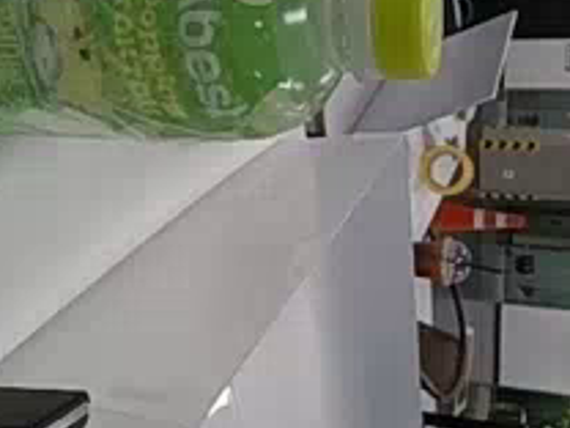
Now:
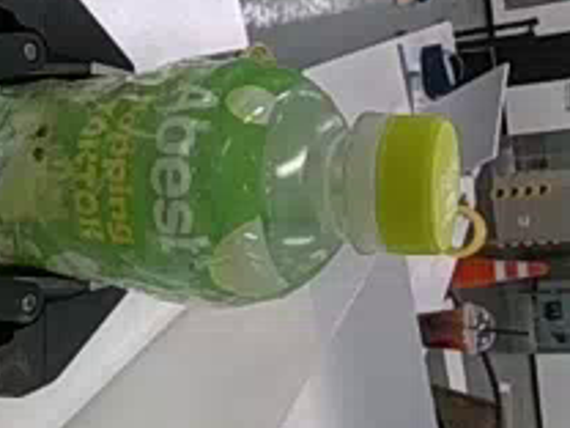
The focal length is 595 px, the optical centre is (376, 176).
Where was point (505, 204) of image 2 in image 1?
[492, 156]
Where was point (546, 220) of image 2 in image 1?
[529, 176]
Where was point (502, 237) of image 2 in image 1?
[485, 187]
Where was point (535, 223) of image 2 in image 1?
[519, 177]
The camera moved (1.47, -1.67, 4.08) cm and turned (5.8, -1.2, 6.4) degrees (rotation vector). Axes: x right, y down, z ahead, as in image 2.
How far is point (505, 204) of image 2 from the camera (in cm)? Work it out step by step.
In image 1: (492, 156)
Lens distortion: small
With the camera's turn undone = (492, 156) rotated by (-5.8, 1.2, -6.4) degrees = (505, 203)
Shift in y = 203 - 204 = -1 px, too small to triangulate
Depth: about 822.5 cm
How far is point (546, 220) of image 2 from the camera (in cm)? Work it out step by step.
In image 1: (529, 176)
Lens distortion: small
With the camera's turn undone = (529, 176) rotated by (-5.8, 1.2, -6.4) degrees = (545, 219)
Shift in x = 545 - 546 = -1 px, too small to triangulate
Depth: about 818.6 cm
